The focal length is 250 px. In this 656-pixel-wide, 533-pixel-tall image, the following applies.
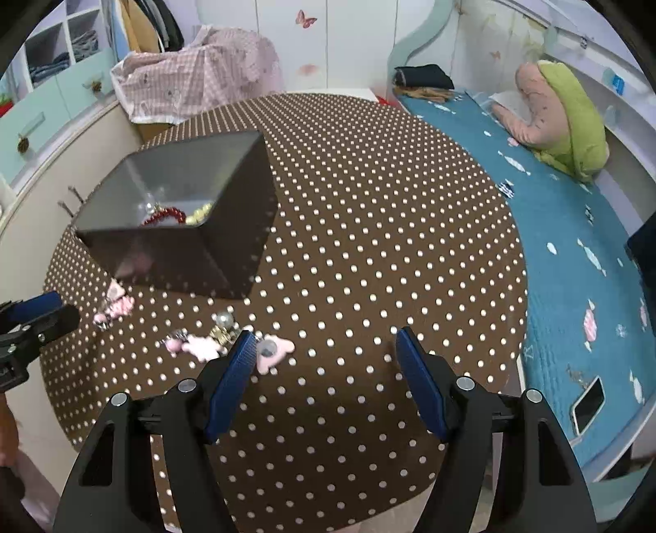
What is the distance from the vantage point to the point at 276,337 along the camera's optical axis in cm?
13.5

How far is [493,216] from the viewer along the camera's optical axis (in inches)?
7.45

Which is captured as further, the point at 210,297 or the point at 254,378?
the point at 210,297

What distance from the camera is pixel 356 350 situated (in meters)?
0.14

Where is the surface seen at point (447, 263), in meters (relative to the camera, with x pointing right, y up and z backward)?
(0.087, 0.007, -0.164)

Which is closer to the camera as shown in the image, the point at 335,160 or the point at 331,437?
the point at 331,437

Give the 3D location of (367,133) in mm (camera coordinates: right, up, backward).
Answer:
(54, 170, -272)

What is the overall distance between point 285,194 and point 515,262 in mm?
201

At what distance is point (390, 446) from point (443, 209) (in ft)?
0.59

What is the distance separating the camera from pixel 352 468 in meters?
0.10

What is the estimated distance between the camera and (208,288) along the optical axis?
147 mm

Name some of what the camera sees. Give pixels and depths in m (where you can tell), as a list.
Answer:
- blue bed [574, 246]
- box [181, 230]: 0.101 m

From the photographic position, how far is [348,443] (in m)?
0.11

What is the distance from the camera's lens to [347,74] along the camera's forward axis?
4.002 feet

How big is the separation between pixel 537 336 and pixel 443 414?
1.763ft

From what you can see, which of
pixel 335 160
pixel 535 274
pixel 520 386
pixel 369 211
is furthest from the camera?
pixel 535 274

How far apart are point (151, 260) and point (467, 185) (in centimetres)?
27.3

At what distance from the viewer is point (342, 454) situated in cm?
10.4
